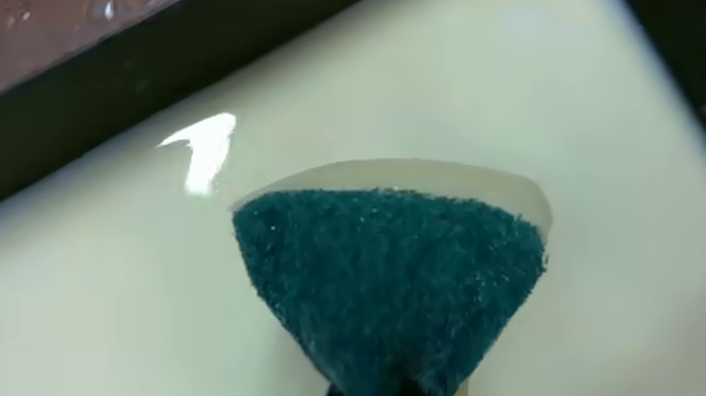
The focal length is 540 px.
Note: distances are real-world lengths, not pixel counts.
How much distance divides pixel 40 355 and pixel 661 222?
0.187 m

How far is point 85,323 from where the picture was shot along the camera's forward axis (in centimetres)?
14.6

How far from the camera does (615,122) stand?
173 millimetres

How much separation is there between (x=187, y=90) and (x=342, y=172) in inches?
1.91

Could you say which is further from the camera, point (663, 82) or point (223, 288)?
point (663, 82)

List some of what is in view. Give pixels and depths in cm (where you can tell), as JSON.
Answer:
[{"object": "cream tray", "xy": [626, 235], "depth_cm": 16.8}, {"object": "green sponge", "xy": [393, 267]}]

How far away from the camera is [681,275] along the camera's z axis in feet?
0.552

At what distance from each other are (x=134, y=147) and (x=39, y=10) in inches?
2.00

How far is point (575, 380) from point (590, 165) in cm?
6.8

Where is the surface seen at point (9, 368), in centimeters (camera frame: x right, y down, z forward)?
(-9.0, 4.5, 14.2)

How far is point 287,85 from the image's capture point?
0.530 ft

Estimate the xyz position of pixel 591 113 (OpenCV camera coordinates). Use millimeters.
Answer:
(77, -27, 172)

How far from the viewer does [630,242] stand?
0.168 metres

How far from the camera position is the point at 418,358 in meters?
0.080

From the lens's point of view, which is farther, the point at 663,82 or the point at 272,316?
the point at 663,82

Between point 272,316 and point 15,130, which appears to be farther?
point 272,316

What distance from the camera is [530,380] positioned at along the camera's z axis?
159mm

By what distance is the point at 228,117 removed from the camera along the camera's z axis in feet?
0.519
